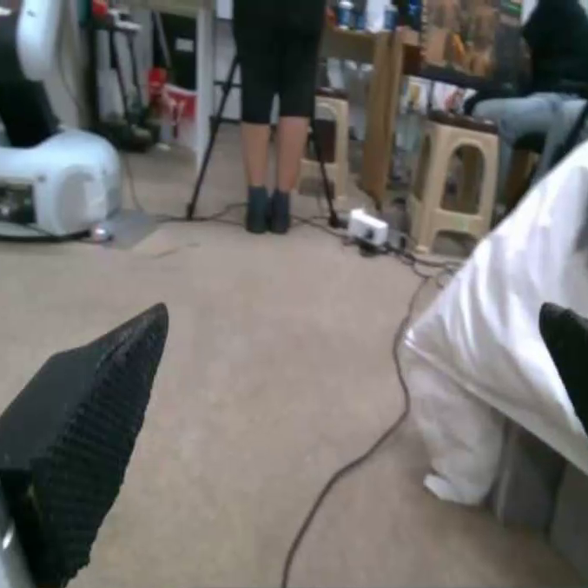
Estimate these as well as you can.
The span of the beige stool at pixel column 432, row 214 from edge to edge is 0.3 m.
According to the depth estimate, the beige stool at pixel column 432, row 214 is 1.8 m from the camera.
